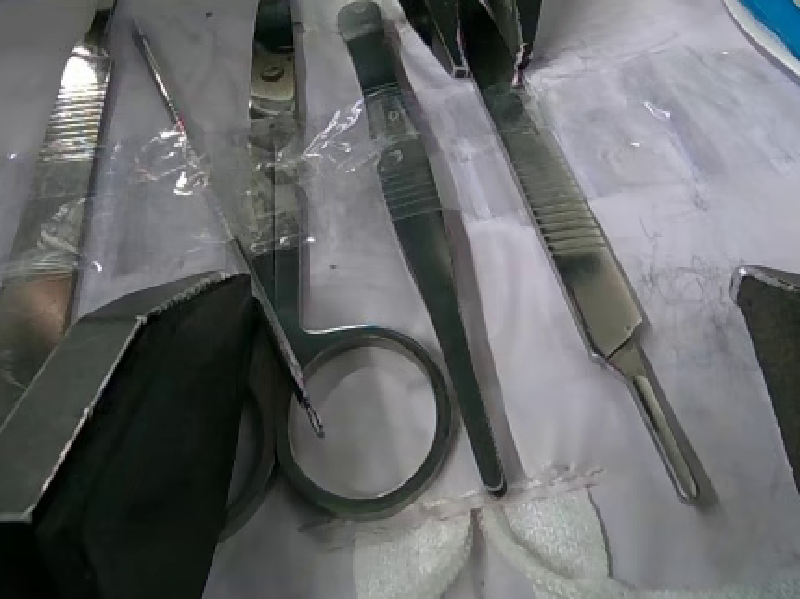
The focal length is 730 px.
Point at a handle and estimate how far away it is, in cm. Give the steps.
Position in the image: (630, 362)
Opposite edges: (622, 347), (699, 499)
Span in pixels = √((699 − 622)² + (499 − 347)²) = 170 px
Physical span ≈ 2.2 cm
Distance = focal length × physical span / span in pixels = 730 × 2.2 / 170 = 9.4 cm
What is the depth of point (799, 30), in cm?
15.4
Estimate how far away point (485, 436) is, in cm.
9.5
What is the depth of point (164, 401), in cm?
7.1
